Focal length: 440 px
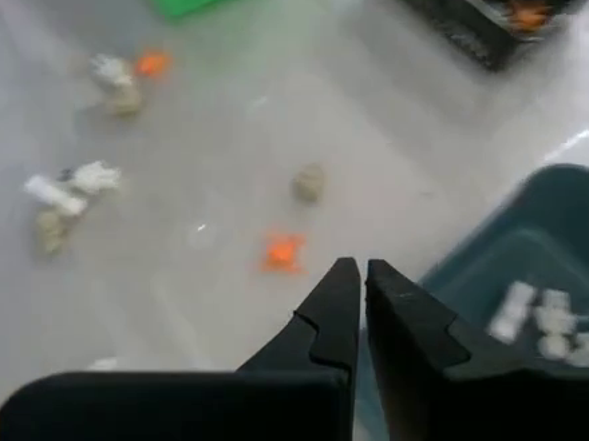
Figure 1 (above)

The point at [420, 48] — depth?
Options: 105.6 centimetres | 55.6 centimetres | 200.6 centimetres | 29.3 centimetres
29.3 centimetres
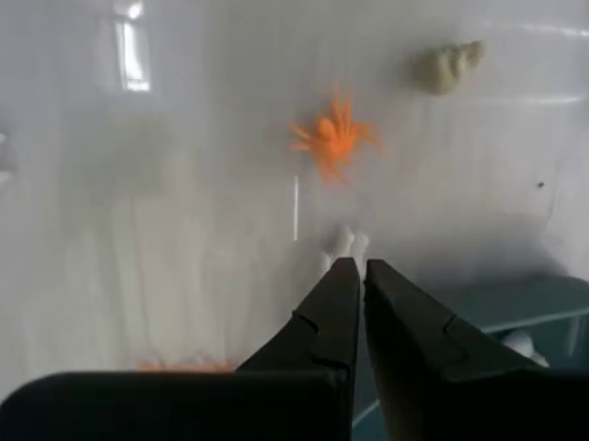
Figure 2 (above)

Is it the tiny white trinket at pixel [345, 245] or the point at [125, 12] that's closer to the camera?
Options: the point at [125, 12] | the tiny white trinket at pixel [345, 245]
the point at [125, 12]
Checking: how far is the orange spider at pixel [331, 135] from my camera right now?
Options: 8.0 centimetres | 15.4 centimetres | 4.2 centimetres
15.4 centimetres
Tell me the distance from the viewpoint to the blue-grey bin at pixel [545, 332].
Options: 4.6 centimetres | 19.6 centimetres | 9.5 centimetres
19.6 centimetres
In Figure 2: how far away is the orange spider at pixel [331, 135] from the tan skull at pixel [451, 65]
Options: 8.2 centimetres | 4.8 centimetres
4.8 centimetres
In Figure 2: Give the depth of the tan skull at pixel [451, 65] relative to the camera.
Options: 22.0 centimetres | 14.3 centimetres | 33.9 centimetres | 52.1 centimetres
14.3 centimetres
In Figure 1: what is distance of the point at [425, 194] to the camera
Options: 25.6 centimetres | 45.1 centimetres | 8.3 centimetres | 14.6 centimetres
25.6 centimetres
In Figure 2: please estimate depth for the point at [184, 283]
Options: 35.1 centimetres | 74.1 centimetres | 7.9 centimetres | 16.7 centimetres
16.7 centimetres
